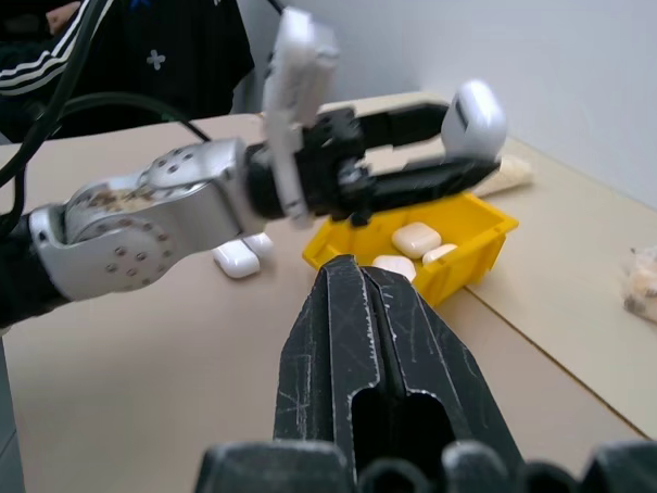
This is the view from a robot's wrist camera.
Need depth of the point at (614, 427) from the camera.
1) 32.7 cm
2) 16.6 cm
3) 23.3 cm
4) 11.8 cm
=> 1)
the depth at the point at (39, 352)?
1) 16.0 cm
2) 31.6 cm
=> 2)
Work out how far the point at (656, 321) is from the camera's viewpoint.
1) 70.0 cm
2) 41.8 cm
3) 25.0 cm
4) 117.0 cm
=> 2)
camera to the point at (534, 160) distance pls
1) 69.3 cm
2) 97.9 cm
3) 138.4 cm
=> 1)
